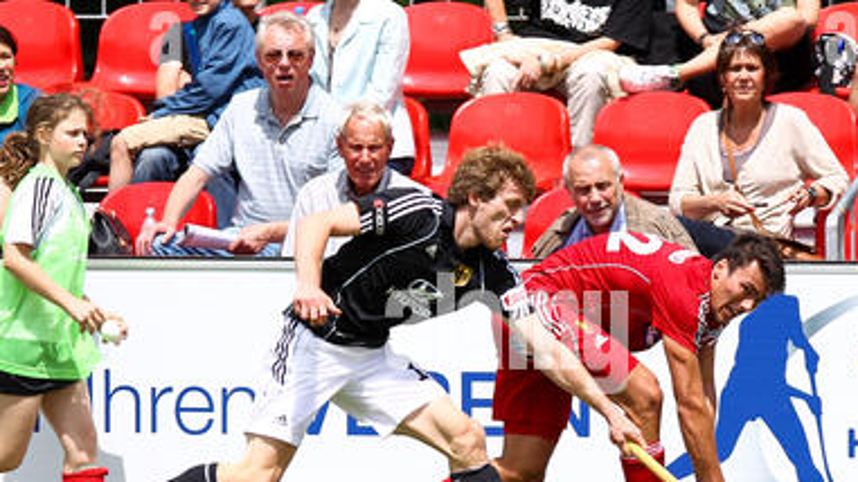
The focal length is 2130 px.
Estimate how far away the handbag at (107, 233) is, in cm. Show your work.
Endpoints: (101, 208), (101, 257)
Actual span ≈ 21.8 cm
Span in the image = 257 − 208 = 49 px
Distance from the camera = focal length × actual span ÷ span in the image = 2130 × 21.8 ÷ 49 = 947.6 cm
